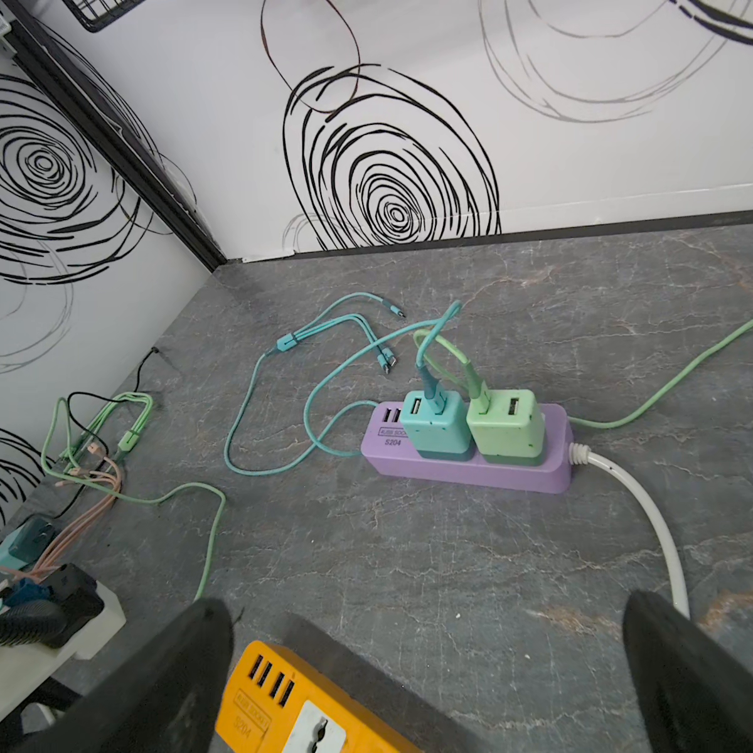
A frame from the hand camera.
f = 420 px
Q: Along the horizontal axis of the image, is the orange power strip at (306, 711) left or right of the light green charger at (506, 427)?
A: left
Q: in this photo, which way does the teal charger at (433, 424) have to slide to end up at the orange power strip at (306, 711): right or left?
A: left
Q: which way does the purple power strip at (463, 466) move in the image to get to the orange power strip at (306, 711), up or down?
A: down
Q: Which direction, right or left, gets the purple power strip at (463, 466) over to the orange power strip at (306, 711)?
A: left
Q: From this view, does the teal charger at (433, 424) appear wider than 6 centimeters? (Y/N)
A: N
